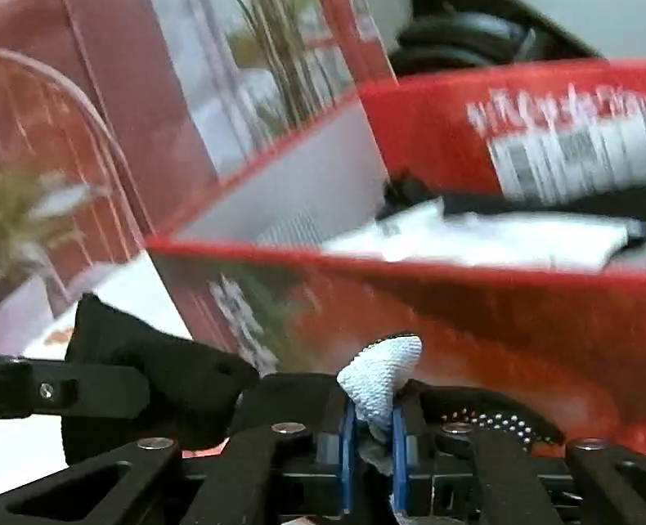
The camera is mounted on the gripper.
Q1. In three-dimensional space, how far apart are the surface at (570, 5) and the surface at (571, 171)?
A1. 34.3 inches

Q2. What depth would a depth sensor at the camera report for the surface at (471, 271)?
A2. 7.8 inches

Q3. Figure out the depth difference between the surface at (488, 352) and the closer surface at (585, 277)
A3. 1.6 inches

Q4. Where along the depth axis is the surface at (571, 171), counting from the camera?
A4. 15.0 inches

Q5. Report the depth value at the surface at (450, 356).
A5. 8.8 inches

